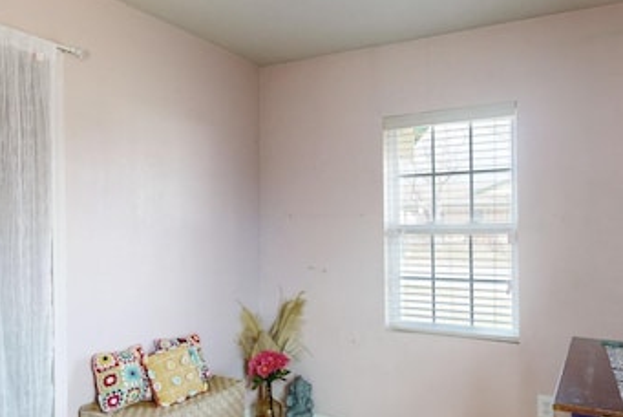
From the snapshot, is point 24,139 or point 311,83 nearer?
point 24,139

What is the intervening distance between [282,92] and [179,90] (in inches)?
33.8

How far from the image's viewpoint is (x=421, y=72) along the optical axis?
3.20m

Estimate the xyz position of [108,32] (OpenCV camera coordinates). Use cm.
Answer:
(-100, -86, 256)

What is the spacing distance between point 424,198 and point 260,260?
4.01 feet

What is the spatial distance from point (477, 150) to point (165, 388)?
83.6 inches

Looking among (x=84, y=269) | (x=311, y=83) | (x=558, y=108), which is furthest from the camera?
(x=311, y=83)

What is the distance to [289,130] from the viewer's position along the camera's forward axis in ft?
11.9

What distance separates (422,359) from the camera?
10.4 ft

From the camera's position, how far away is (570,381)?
1.57 meters

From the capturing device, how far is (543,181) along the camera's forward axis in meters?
2.87

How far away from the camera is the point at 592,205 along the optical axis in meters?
2.76

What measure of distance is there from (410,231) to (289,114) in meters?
1.15

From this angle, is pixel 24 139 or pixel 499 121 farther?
pixel 499 121

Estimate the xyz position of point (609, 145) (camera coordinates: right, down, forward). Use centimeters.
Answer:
(149, -31, 274)

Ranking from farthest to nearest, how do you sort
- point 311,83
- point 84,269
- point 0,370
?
point 311,83 → point 84,269 → point 0,370

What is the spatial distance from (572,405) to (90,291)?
6.62ft

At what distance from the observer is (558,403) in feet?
4.57

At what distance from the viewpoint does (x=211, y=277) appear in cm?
323

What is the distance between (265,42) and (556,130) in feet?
5.68

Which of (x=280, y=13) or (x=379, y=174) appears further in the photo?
(x=379, y=174)

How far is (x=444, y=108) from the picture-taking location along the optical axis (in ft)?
10.3

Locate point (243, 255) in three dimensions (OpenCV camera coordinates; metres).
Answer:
(-0.47, 0.32, 3.54)
